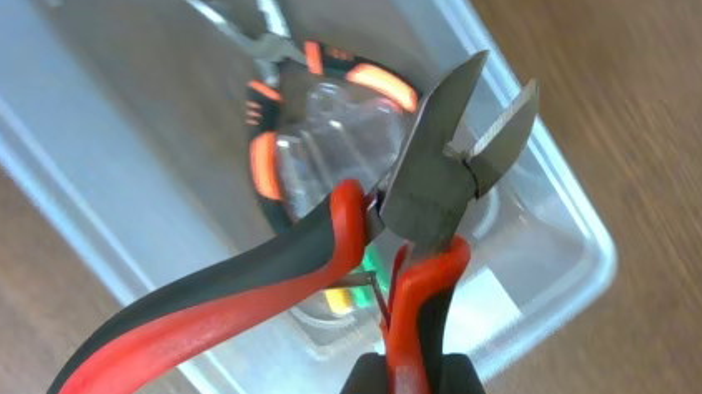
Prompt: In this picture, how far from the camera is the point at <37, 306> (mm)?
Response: 347

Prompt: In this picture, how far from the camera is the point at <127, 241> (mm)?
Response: 338

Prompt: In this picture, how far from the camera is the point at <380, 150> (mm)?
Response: 321

